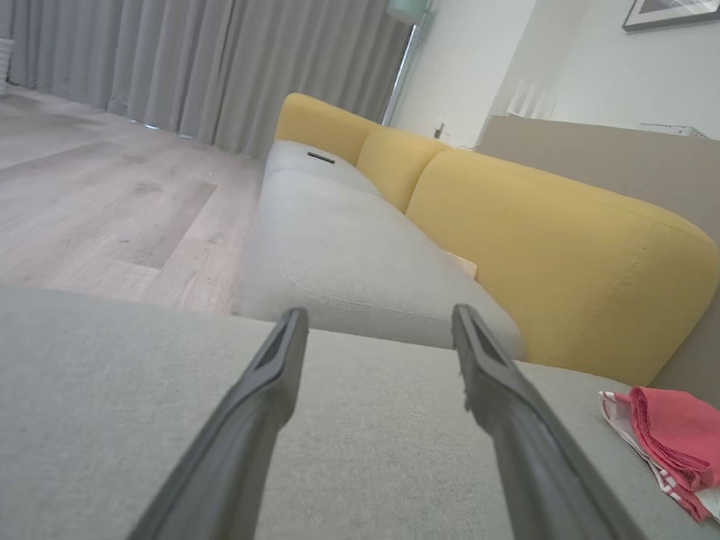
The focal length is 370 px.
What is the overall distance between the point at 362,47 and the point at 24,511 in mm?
3857

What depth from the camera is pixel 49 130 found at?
212.3 centimetres

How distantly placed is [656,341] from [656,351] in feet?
0.11

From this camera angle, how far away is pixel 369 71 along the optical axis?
3467 mm

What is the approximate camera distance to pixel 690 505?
32.5 cm

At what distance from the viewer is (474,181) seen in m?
1.24

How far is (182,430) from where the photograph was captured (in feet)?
0.80

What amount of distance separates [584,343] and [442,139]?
183.4 cm

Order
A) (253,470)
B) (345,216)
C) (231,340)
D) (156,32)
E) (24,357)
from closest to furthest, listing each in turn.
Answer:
(253,470) → (24,357) → (231,340) → (345,216) → (156,32)

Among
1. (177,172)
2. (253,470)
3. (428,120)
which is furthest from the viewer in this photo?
(428,120)

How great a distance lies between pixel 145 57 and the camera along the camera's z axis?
10.092 ft

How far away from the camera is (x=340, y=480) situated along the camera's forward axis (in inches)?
9.61

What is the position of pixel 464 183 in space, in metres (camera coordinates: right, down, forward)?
(0.372, -0.308, 1.303)

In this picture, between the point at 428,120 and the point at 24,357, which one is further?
the point at 428,120

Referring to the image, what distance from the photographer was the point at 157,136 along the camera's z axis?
2.98 meters

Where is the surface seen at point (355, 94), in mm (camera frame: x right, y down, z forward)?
(-44, -1658, 3522)

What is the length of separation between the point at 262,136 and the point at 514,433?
12.424 feet

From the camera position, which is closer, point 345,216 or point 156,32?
point 345,216

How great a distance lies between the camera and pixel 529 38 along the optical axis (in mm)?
1730

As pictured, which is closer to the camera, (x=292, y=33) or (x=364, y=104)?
(x=292, y=33)

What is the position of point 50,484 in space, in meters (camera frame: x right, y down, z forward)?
(-0.166, 0.115, 0.190)

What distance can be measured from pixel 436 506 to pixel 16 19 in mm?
4261

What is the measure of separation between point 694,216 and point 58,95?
164.30 inches
